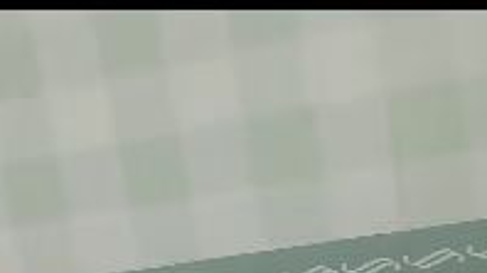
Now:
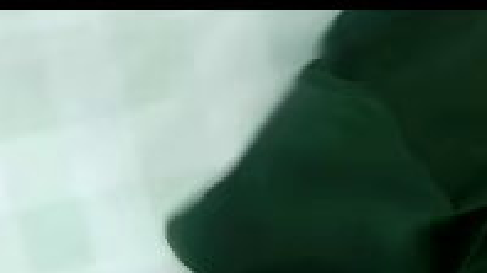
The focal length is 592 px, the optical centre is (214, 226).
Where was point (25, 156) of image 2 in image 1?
[8, 117]
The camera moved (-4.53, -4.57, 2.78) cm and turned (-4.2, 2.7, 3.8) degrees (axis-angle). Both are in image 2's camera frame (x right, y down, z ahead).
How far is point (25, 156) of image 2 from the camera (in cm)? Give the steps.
In image 1: (8, 117)
Lens distortion: small
With the camera's turn undone = (8, 117) rotated by (4.2, -2.7, -3.8) degrees = (-36, 84)
Shift in y = 84 - 156 = -72 px
Pixels from centre = 84 - 226 = -142 px
Depth = (focal length · move down - pixels from centre · move ahead) / shift = (592 · (-4.57) - (-142) · 2.78) / (-72) = (-2705.44 - (-394.76)) / (-72) = -2310.68 / (-72) = 32.1 cm
